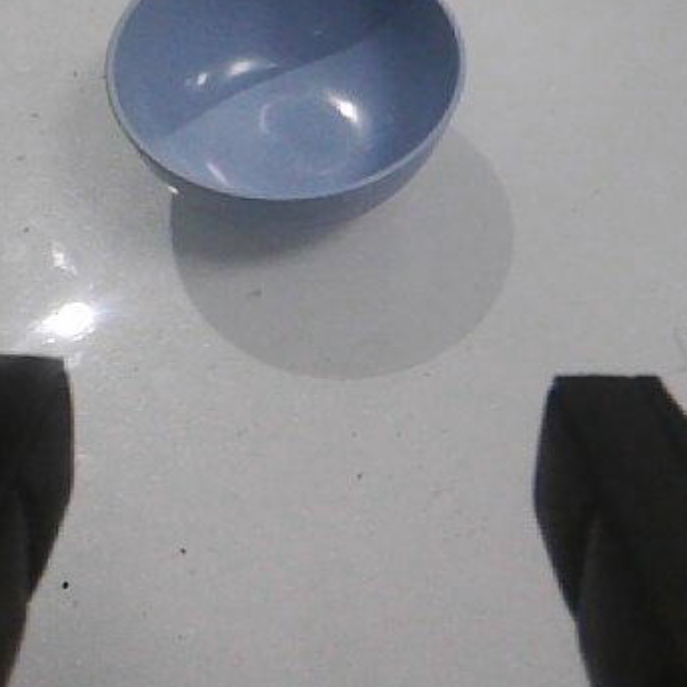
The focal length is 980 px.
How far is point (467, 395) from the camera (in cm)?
34.9
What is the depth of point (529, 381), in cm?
35.1
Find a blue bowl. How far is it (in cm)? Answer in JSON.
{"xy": [285, 69], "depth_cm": 43.1}
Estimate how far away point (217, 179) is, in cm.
40.5
